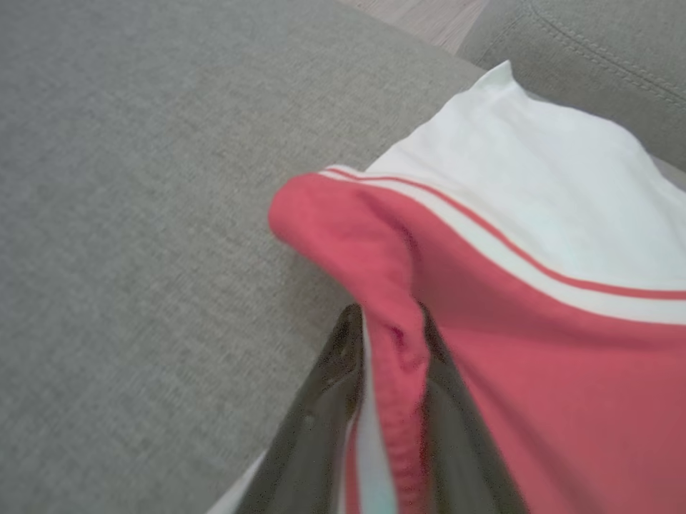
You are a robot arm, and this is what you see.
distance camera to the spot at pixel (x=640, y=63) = 23.7 centimeters.
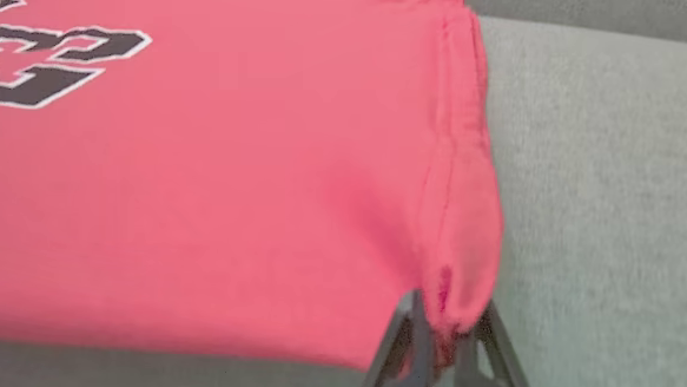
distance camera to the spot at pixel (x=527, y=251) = 18.0 centimeters.
